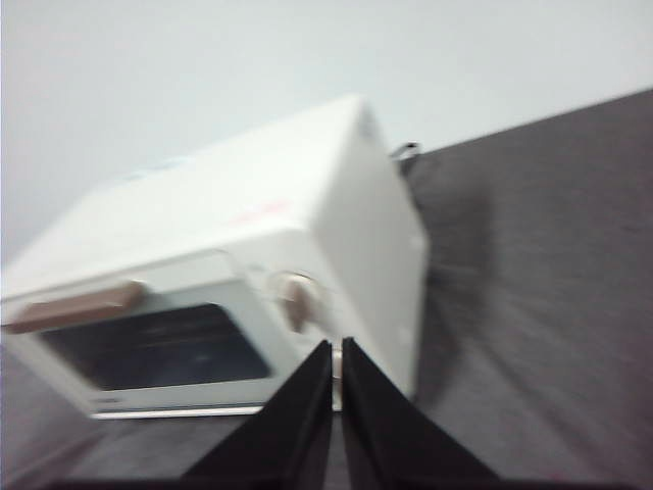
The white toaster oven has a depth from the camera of 322 millimeters.
